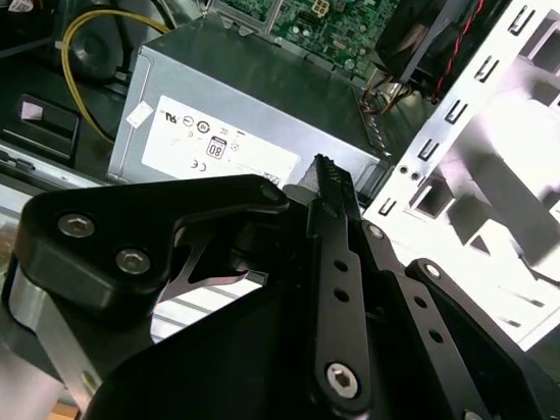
The point at 492,330 appears at a camera distance of 99 mm.
The depth of the point at 450,382 is 72 mm.
Along the camera's viewing axis, the point at 133,350 is 73 mm out.
Of the point at 530,207 and the point at 225,169, the one nearer the lens is the point at 225,169.
Of the point at 10,389 and the point at 505,343, the one farther from the camera is the point at 10,389.
Straight-line distance, the point at 450,382 to the point at 225,169: 175 mm.
